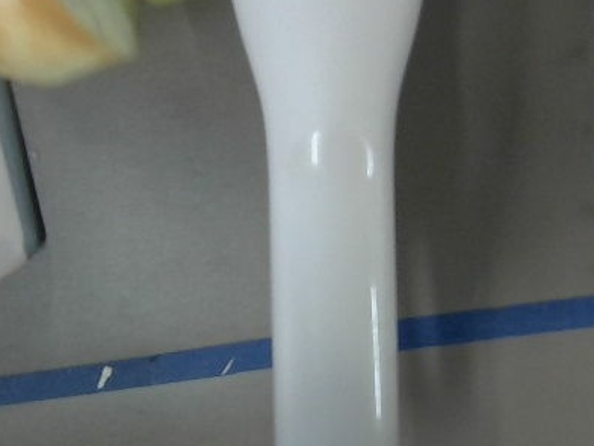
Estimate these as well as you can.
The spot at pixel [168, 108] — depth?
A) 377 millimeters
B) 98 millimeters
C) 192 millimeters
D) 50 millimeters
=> C
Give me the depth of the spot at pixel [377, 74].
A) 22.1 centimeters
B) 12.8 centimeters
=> B
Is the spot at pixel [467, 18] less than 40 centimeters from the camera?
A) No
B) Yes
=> B
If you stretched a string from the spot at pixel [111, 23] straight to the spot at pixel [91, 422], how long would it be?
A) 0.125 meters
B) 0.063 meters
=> A
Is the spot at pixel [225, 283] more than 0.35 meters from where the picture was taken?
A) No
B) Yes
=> A
